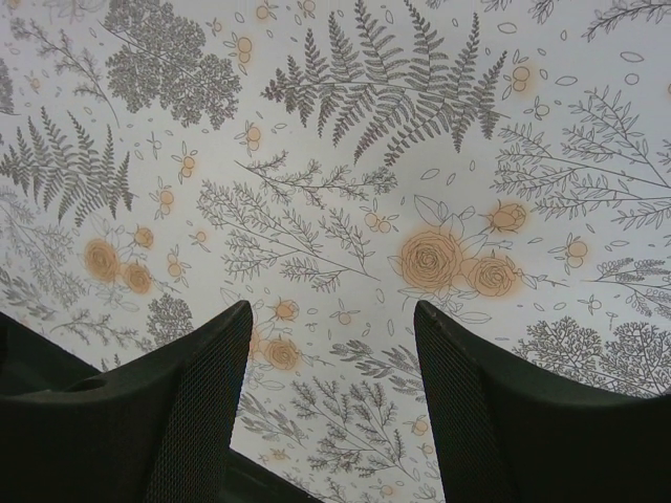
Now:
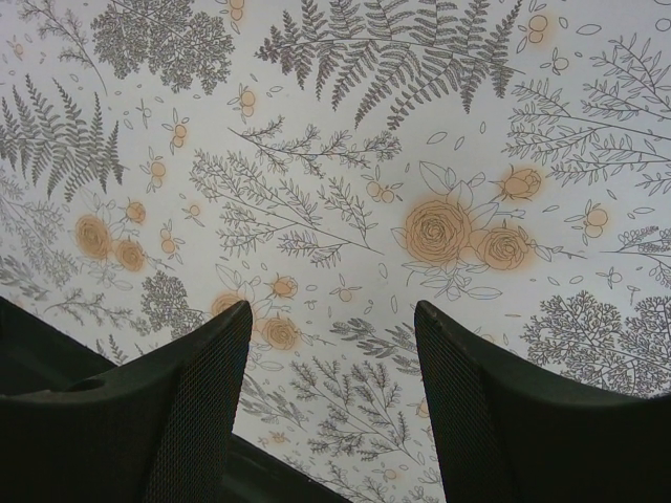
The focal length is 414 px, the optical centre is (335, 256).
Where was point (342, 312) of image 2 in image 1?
[341, 335]
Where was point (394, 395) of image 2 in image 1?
[391, 414]
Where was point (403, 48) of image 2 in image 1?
[398, 92]
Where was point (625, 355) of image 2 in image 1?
[606, 377]
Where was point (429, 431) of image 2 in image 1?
[424, 446]
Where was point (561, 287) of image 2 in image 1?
[546, 313]
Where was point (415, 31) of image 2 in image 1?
[410, 78]
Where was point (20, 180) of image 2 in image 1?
[31, 205]
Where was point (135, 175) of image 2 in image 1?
[144, 202]
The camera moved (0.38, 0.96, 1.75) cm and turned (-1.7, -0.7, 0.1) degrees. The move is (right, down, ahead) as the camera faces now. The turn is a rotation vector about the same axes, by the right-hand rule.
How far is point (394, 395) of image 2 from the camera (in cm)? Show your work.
Match in image 1: (391, 414)
Lens distortion: small
With the camera's turn undone = (391, 414) rotated by (1.7, 0.7, -0.1) degrees = (396, 400)
Disparity in y = 400 - 395 = 5 px, too small to triangulate
Depth by eye ≈ 29.8 cm
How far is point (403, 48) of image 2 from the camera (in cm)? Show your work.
Match in image 1: (398, 92)
Lens distortion: small
With the camera's turn undone = (398, 92) rotated by (1.7, 0.7, -0.1) degrees = (404, 77)
Disparity in y = 77 - 48 = 29 px
Pixels from centre = 77 - 256 = -179 px
Depth = (focal length × move down - pixels from centre × move ahead) / disparity = (414 × 0.96 - (-179) × 1.75) / 29 = (397.44 - (-313.25)) / 29 = 710.69 / 29 = 24.5 cm
